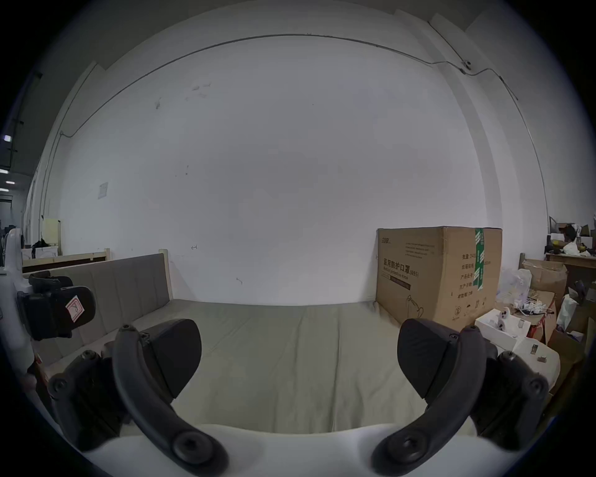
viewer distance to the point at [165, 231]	109.7 cm
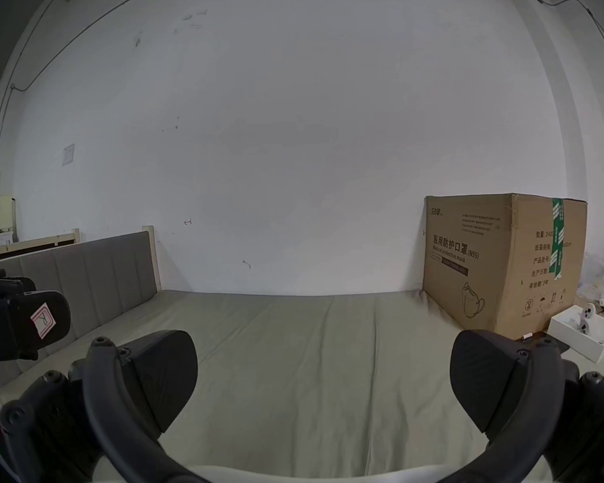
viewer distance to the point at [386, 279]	111.1 cm
